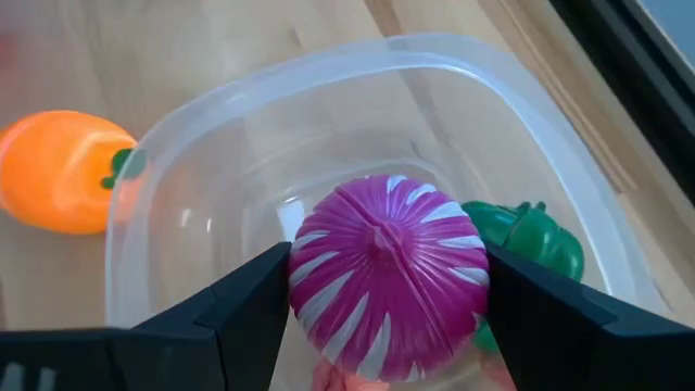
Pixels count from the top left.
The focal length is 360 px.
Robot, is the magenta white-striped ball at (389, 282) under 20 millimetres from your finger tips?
no
